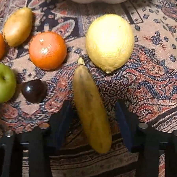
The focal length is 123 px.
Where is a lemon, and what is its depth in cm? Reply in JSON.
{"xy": [110, 42], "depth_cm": 10.9}
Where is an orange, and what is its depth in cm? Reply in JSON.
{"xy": [48, 50], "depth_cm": 12.2}
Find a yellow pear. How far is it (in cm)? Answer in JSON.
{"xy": [18, 26], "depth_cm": 14.0}
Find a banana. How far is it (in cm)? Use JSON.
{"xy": [91, 108], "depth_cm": 10.3}
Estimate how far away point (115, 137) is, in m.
0.12
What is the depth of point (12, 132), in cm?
6.4
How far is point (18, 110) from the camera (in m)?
0.13
